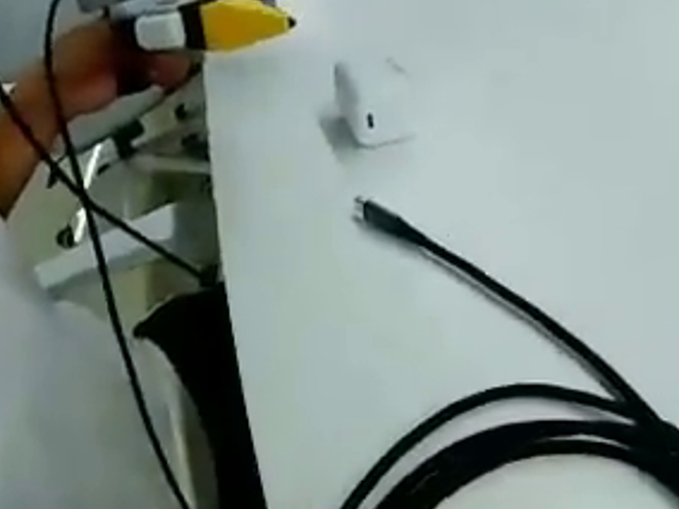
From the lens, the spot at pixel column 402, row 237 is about 22.1 centimeters away.
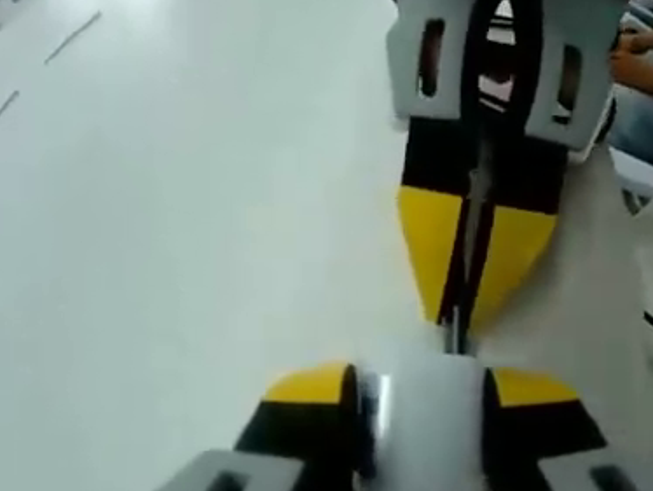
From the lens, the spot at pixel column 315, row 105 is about 20.8 centimeters away.
